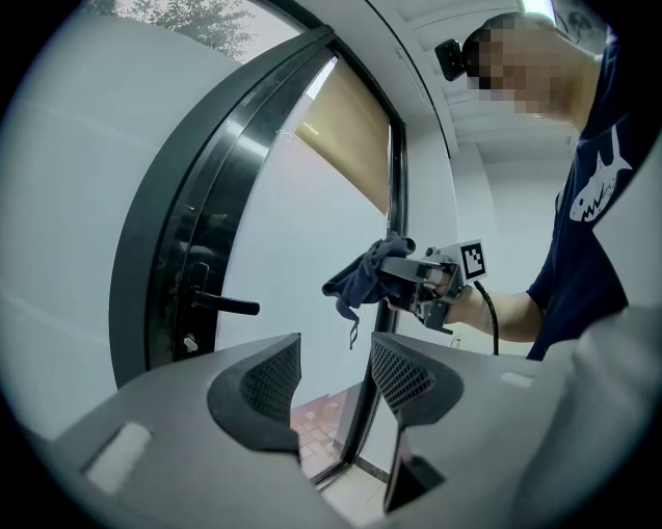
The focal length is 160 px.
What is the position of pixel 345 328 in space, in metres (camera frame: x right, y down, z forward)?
(0.054, 0.242, 0.561)

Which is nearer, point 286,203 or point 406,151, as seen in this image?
point 286,203

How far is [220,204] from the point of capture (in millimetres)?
257

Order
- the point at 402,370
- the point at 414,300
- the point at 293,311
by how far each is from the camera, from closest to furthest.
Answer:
the point at 402,370, the point at 414,300, the point at 293,311

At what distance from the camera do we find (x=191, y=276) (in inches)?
8.83

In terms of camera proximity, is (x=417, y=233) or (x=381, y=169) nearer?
(x=381, y=169)

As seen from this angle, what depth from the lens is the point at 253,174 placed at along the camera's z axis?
0.300 metres

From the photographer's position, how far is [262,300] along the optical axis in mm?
340

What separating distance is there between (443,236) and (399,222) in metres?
0.257

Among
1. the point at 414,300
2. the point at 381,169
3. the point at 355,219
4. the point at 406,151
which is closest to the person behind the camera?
the point at 414,300

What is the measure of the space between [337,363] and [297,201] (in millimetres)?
566

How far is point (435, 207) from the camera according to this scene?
79.6cm

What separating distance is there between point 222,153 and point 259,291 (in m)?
0.295

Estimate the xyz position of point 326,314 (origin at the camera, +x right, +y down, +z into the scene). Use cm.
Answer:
(-1.4, 16.1, 49.1)

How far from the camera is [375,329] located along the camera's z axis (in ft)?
2.389

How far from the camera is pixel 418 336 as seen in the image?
707 millimetres

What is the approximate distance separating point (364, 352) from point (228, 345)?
1.927 feet

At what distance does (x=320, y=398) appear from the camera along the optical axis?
1.538ft

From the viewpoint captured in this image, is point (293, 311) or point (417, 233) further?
point (417, 233)

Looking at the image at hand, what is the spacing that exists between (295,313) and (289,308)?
1.04 inches

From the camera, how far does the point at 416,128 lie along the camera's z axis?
0.973 metres

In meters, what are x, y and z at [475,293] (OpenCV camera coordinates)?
(0.247, 0.051, 0.210)

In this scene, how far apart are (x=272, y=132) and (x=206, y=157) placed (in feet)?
0.669
